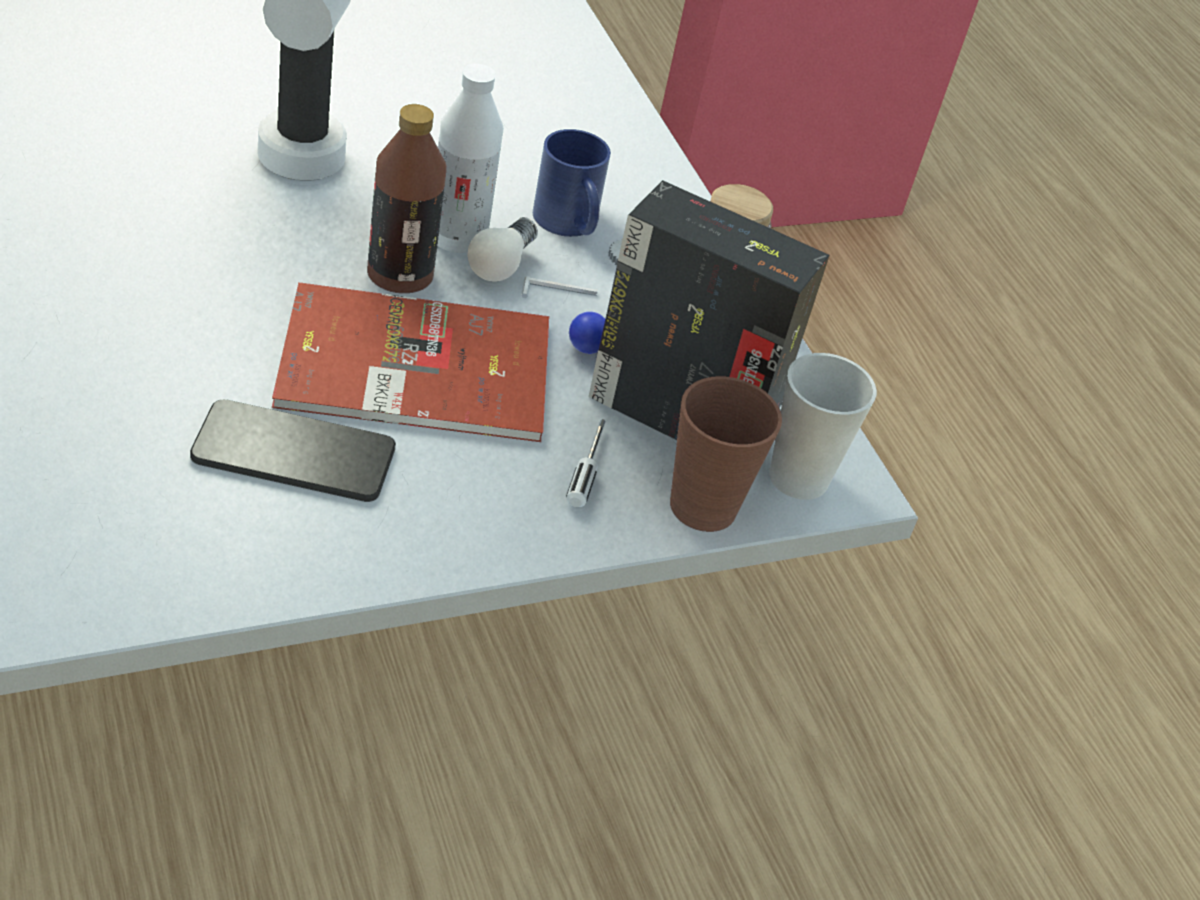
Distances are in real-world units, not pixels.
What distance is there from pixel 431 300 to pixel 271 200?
0.214 m

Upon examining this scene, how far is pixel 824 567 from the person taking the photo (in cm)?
241.3

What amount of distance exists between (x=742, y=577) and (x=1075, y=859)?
58.5 centimetres

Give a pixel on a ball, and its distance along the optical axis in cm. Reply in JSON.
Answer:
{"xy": [586, 332], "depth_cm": 150.4}

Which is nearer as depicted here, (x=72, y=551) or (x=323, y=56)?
(x=72, y=551)

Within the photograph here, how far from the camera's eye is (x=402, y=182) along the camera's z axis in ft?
4.803

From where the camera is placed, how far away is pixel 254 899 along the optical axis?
189.0 cm

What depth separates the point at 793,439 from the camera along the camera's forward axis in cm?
139.4

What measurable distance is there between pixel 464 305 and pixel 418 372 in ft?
0.346

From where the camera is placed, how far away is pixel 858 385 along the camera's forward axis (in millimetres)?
1407

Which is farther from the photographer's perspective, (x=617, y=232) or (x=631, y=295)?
(x=617, y=232)

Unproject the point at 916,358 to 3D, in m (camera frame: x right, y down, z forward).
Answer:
(0.532, -0.154, 2.798)

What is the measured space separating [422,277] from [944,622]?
1132 mm

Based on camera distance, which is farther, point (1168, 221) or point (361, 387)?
point (1168, 221)

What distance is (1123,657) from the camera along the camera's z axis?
2.383 metres

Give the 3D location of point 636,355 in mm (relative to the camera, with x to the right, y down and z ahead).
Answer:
(31, -81, 1432)

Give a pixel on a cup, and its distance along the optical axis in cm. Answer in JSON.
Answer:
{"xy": [715, 464], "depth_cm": 132.7}

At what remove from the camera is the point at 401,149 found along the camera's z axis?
145.8cm

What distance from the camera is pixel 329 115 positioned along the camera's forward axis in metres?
1.649
